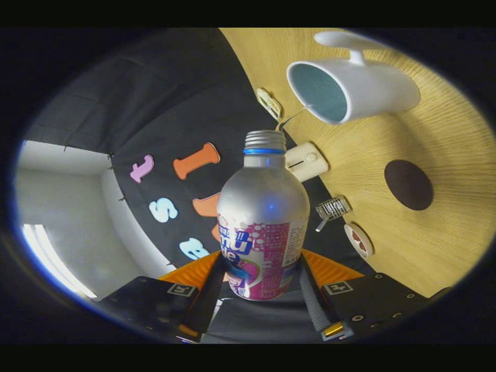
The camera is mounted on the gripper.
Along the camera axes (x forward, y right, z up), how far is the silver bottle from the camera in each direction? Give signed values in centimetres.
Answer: (9.5, 0.4, -0.7)
